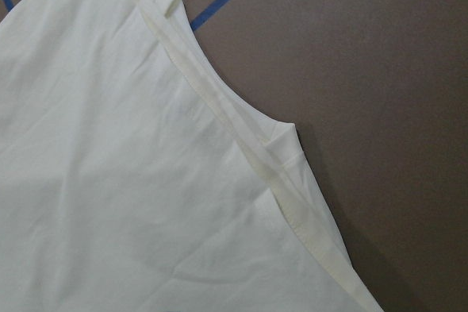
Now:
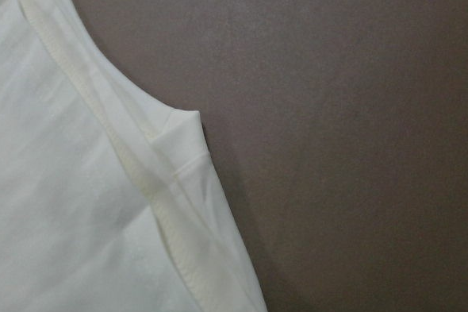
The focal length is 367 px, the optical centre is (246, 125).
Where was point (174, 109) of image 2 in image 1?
[278, 121]
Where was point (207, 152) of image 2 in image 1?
[302, 152]
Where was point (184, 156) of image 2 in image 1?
[287, 152]
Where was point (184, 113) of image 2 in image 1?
[284, 124]
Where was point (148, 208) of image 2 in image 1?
[268, 189]
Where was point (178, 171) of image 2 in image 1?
[284, 165]
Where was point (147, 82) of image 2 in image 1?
[256, 101]
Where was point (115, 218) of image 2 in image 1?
[247, 193]
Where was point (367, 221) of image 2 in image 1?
[415, 193]
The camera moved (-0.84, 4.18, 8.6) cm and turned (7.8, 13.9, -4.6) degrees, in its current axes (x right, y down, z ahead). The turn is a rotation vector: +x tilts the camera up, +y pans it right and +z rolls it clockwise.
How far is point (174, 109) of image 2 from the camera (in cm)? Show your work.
Match in image 1: (278, 121)
Lens distortion: small
Without the rotation = (278, 121) rotated by (-7.8, -13.9, 4.6) degrees = (186, 171)
Disparity in y = 171 - 109 = 62 px
Pixels from centre = 171 - 125 = 46 px
Depth = (focal length * move down - pixels from centre * move ahead) / disparity = (367 * 4.18 - 46 * 8.6) / 62 = (1534.06 - 395.6) / 62 = 1138.46 / 62 = 18.4 cm
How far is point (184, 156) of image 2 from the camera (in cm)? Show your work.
Match in image 1: (287, 152)
Lens distortion: small
Without the rotation = (287, 152) rotated by (-7.8, -13.9, 4.6) degrees = (193, 203)
Disparity in y = 203 - 156 = 47 px
Pixels from centre = 203 - 125 = 78 px
Depth = (focal length * move down - pixels from centre * move ahead) / disparity = (367 * 4.18 - 78 * 8.6) / 47 = (1534.06 - 670.8) / 47 = 863.26 / 47 = 18.4 cm
